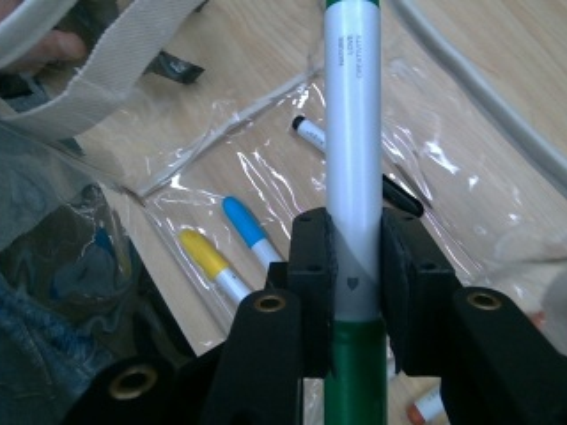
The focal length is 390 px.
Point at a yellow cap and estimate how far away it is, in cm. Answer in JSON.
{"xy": [202, 252], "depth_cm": 30.6}
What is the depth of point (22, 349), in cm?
32.0
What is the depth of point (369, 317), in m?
0.10
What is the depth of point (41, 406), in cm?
29.9
